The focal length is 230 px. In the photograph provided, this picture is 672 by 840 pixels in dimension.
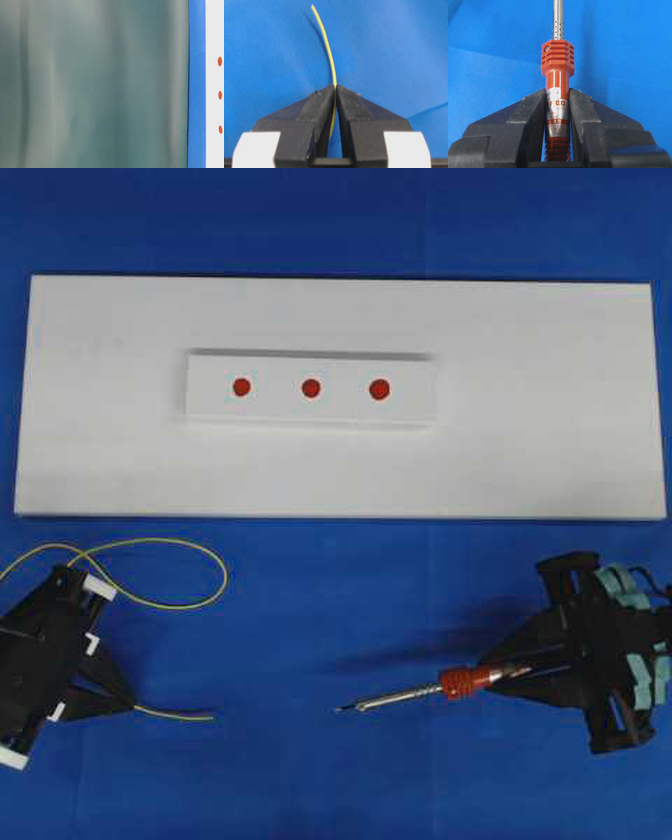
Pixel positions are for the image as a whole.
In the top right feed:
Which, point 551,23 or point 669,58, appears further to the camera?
point 551,23

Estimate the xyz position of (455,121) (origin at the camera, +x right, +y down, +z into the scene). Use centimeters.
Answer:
(-8.9, 3.0, 19.5)

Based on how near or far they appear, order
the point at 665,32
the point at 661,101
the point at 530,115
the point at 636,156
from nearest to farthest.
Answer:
1. the point at 636,156
2. the point at 530,115
3. the point at 661,101
4. the point at 665,32

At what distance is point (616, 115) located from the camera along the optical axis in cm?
9.2

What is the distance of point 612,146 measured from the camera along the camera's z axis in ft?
0.23

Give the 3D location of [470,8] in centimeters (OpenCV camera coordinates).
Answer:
(-9.7, -8.7, 24.9)

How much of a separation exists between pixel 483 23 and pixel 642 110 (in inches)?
7.06

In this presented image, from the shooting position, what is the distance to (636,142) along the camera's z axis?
0.240 ft

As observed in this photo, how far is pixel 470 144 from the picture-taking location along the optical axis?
0.234ft

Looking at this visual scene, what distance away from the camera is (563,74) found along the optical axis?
15.4cm

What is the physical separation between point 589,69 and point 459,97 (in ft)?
0.39

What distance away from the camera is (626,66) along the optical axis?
20.3cm

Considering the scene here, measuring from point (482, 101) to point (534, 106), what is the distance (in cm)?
10.7

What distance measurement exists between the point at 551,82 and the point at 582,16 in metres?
0.11

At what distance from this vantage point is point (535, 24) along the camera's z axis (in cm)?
23.2

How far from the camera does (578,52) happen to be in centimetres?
21.4

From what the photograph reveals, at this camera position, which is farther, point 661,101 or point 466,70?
point 466,70

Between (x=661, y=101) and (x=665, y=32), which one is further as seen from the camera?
(x=665, y=32)

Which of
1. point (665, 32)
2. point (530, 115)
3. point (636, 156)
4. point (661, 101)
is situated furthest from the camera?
point (665, 32)

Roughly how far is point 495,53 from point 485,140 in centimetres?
16.2

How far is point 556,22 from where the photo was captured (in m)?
0.16

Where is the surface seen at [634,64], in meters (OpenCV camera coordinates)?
(0.068, -0.020, 0.203)
